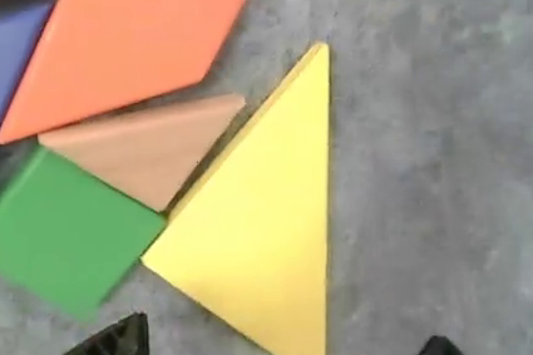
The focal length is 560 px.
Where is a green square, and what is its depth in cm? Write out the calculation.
Pixel: (63, 231)
Opposite edges: (33, 291), (96, 179)
Span in pixels = √((96 − 33)² + (291 − 179)²) = 129 px
Physical span ≈ 3.4 cm
Depth = focal length × physical span ÷ span in pixels = 560 × 3.4 ÷ 129 = 14.8 cm
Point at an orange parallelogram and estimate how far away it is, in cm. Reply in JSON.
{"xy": [142, 37], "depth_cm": 12.8}
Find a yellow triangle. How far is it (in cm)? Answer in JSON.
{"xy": [266, 225], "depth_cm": 15.1}
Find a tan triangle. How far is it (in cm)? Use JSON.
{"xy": [147, 144], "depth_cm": 13.7}
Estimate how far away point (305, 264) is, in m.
0.157
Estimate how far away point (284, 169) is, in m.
0.146
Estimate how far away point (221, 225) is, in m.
0.149
